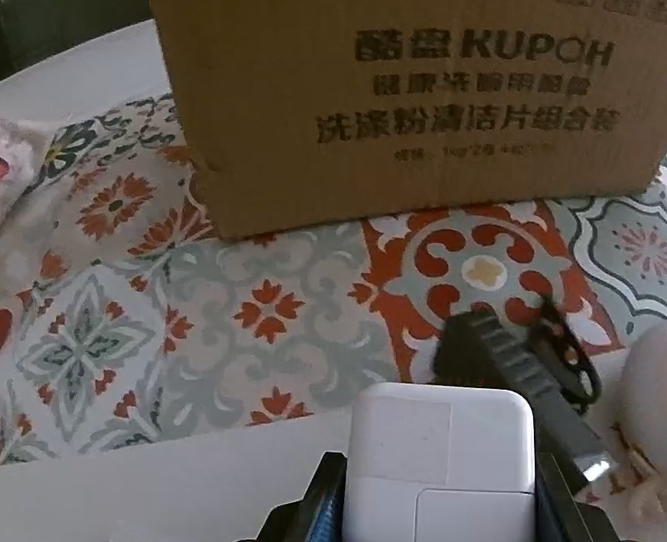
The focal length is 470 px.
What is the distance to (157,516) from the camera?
14.0 centimetres

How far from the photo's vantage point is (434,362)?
162 millimetres

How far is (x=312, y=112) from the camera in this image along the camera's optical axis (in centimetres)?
17.0

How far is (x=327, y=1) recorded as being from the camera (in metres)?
0.14

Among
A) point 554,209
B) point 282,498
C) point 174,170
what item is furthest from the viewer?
point 174,170

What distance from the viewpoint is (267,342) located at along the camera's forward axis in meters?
0.18

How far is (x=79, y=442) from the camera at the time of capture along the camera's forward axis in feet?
0.53

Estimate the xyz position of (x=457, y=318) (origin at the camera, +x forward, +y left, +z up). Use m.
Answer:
(0.149, -0.040, -0.015)

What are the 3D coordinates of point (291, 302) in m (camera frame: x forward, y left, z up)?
(0.194, 0.017, -0.012)

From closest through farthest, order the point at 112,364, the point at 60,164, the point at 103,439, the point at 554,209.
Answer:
the point at 103,439 < the point at 112,364 < the point at 554,209 < the point at 60,164

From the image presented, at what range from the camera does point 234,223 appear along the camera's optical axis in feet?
0.68

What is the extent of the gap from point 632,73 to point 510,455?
168 millimetres

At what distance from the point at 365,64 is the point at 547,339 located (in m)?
0.12

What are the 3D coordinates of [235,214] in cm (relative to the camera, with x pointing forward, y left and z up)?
(20.4, 4.3, 2.5)

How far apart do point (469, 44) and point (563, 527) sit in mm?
155

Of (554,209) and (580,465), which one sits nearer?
(580,465)

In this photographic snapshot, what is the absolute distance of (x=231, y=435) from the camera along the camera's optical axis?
0.518 ft

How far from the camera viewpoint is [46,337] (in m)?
0.20

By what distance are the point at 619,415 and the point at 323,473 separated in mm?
109

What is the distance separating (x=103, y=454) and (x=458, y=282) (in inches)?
6.31

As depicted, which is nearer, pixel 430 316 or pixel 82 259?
pixel 430 316

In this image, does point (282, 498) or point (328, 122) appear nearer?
point (282, 498)

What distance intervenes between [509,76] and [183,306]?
0.16m
